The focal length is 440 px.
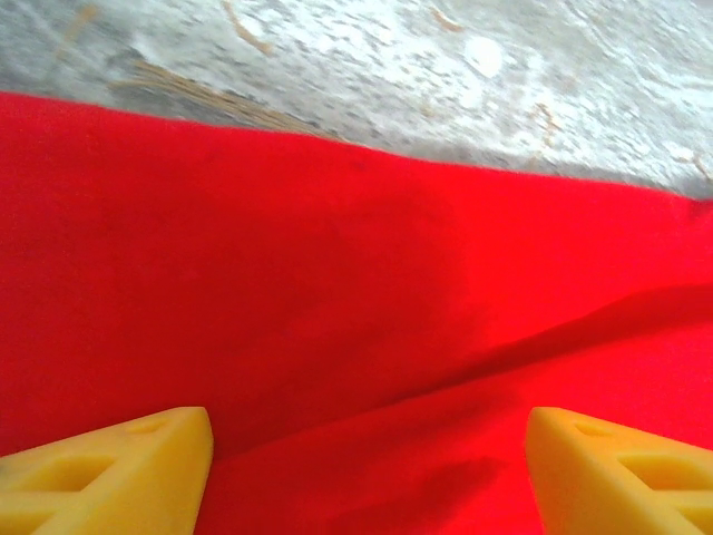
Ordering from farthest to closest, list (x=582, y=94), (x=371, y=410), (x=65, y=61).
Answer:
(x=582, y=94), (x=371, y=410), (x=65, y=61)

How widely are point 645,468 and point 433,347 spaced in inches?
2.01

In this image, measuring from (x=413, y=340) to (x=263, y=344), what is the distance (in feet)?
0.121

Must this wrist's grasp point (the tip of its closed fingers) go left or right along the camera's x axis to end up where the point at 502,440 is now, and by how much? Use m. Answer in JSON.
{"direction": "right", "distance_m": 0.037}

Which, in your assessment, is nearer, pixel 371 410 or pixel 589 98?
pixel 371 410

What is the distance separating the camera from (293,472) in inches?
4.03

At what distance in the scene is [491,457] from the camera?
117mm

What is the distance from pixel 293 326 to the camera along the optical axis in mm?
99

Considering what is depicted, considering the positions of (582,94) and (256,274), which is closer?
(256,274)

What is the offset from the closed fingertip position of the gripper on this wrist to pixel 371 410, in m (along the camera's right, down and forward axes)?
(0.001, 0.001, 0.016)

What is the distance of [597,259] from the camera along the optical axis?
12.7 centimetres

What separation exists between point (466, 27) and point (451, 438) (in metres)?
0.108

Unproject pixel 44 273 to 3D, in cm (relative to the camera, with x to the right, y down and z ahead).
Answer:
(-6.1, 0.1, 8.3)

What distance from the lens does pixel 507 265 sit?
0.385 feet

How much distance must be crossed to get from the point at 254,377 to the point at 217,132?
0.053 metres

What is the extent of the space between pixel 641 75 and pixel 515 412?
0.114 m

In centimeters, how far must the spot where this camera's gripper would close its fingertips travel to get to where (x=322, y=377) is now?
1.7

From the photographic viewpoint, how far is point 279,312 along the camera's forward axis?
0.098 metres

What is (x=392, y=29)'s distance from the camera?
10.8cm

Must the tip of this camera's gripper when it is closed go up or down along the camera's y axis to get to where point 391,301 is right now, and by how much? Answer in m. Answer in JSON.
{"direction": "up", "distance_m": 0.027}

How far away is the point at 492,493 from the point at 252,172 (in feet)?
0.335

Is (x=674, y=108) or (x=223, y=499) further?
(x=674, y=108)

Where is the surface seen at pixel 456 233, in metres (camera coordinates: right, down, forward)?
(0.024, -0.009, 0.111)

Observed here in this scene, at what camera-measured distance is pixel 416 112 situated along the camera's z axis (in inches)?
4.38

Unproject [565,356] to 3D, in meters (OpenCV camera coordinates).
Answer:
(0.059, 0.025, 0.126)

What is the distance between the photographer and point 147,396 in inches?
3.59

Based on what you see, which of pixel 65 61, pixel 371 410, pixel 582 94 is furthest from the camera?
pixel 582 94
